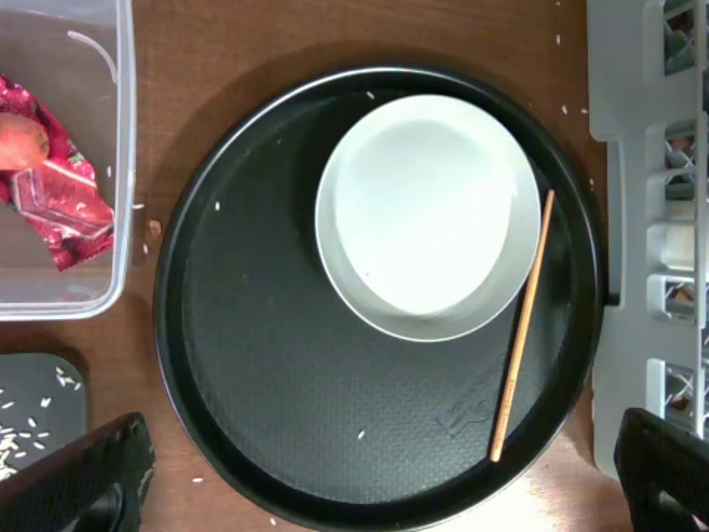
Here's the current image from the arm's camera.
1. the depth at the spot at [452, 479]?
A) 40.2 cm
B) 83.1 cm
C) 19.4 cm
A
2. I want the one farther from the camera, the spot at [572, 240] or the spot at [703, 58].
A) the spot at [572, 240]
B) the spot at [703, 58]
A
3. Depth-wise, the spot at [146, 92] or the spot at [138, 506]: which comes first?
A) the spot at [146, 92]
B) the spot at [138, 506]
B
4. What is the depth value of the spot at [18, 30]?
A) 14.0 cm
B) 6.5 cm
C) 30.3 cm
C
